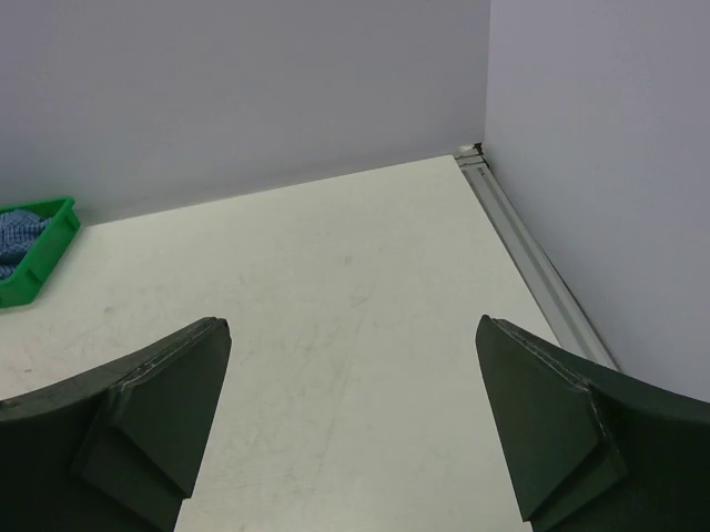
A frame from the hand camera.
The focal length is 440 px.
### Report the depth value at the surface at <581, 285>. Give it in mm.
572 mm

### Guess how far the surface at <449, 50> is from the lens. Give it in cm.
75.0 cm

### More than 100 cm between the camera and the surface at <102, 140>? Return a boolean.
False

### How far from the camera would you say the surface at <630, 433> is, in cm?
6.6 cm

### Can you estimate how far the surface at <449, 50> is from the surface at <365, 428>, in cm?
63.4 cm

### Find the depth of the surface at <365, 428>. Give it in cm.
47.2 cm

